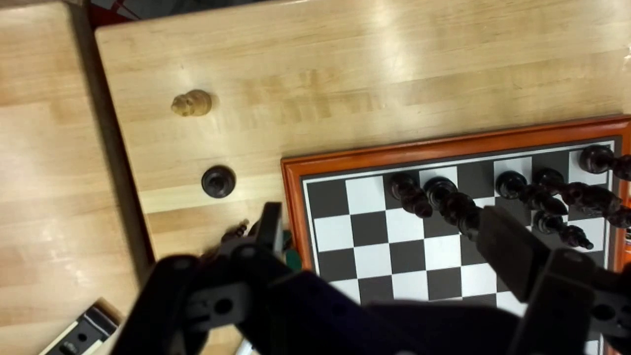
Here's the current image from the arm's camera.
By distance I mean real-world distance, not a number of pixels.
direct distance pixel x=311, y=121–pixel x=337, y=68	6.2 cm.
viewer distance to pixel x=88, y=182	40.9 cm.
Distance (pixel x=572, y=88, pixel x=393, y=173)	21.1 cm.
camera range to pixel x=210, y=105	38.6 cm.
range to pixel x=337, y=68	38.2 cm.
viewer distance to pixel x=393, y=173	39.3 cm.
